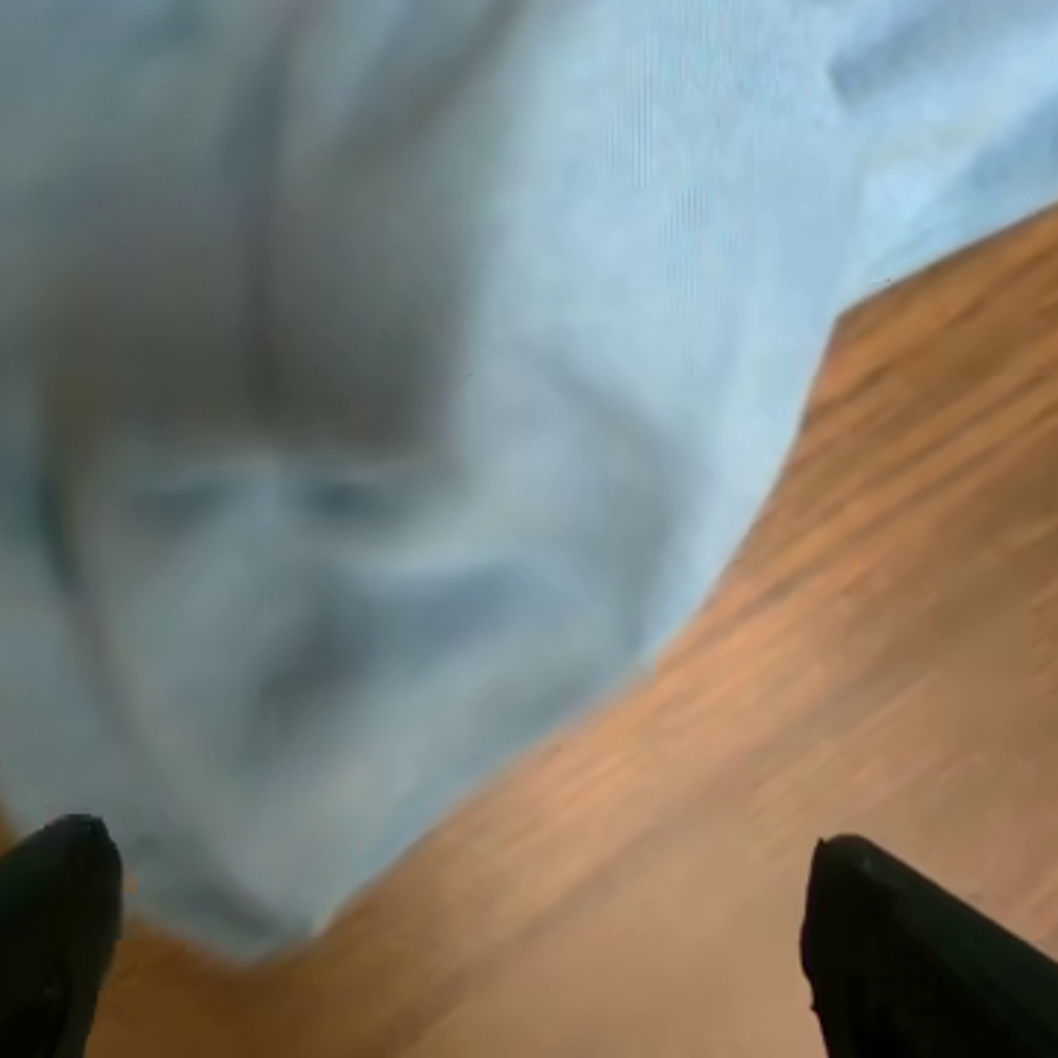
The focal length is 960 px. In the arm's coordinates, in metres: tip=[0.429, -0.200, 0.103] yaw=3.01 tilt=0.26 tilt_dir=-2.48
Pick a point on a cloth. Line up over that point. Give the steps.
Cloth: pixel (168, 362)
Where the gripper would land: (371, 562)
Offset right in the picture ≈ -0.037 m
Offset up in the picture ≈ 0.039 m
Picture right, in the arm's axes = (cos(yaw), sin(yaw)) = (cos(3.01), sin(3.01)) = (-0.991, 0.131)
Picture up, in the arm's axes = (-sin(yaw), cos(yaw)) = (-0.131, -0.991)
Move = offset right × picture right + offset up × picture up = -0.037 × (-0.991, 0.131) + 0.039 × (-0.131, -0.991) = (0.032, -0.043) m
Goal = tip + move = (0.429, -0.200) + (0.032, -0.043) = (0.461, -0.243) m
Distance to move = √(0.032² + (-0.043)²) = 0.054 m
Already lined up (within 0.02 m)? 0.054 ≥ 0.02, so no
